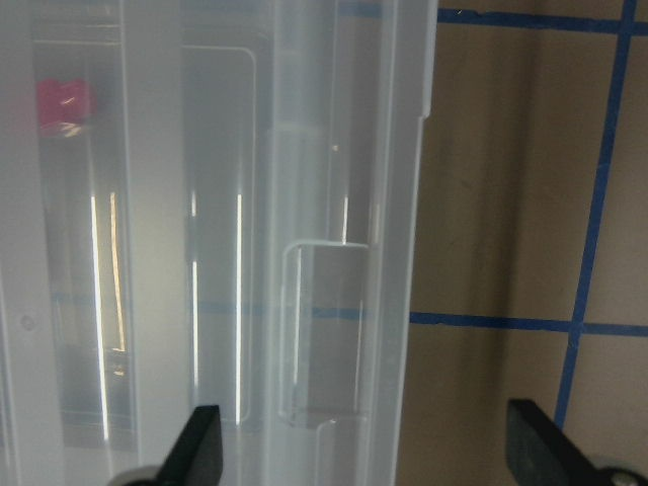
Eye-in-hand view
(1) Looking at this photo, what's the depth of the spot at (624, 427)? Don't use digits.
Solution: four hundred eighteen millimetres
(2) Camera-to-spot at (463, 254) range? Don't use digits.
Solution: three hundred eighty-eight millimetres
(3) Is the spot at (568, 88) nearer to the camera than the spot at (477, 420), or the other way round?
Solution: the spot at (568, 88)
